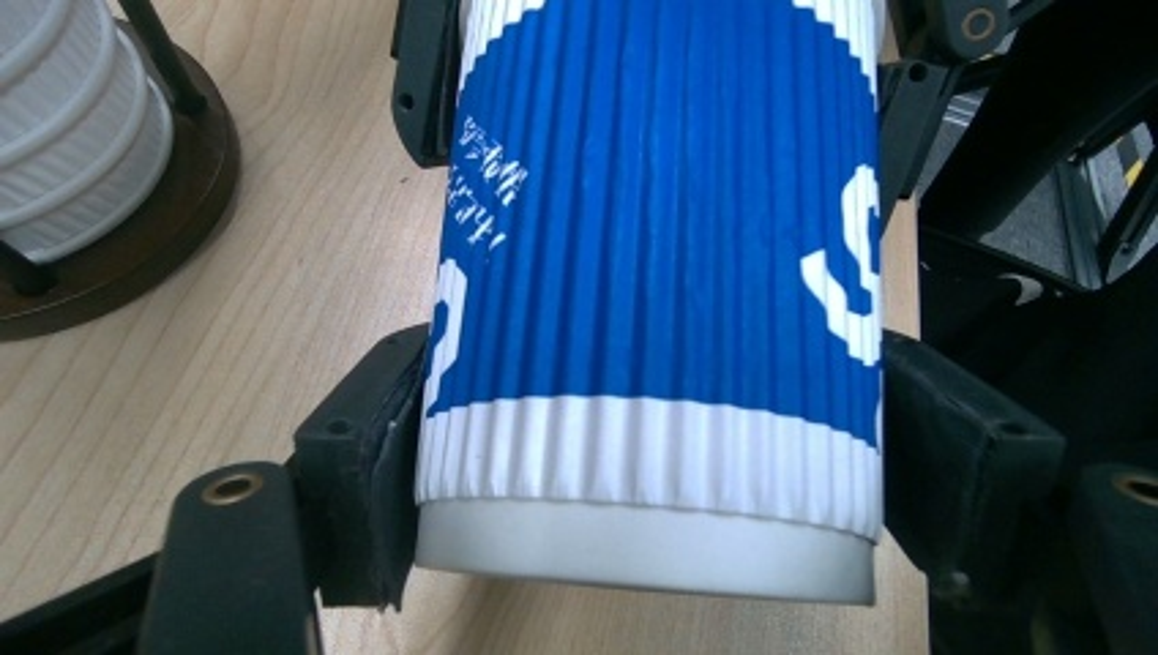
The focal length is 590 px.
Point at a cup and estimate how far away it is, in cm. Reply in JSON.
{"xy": [648, 446], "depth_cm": 5.5}
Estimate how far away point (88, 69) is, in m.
0.131
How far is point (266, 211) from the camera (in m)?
0.175
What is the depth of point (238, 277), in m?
0.165
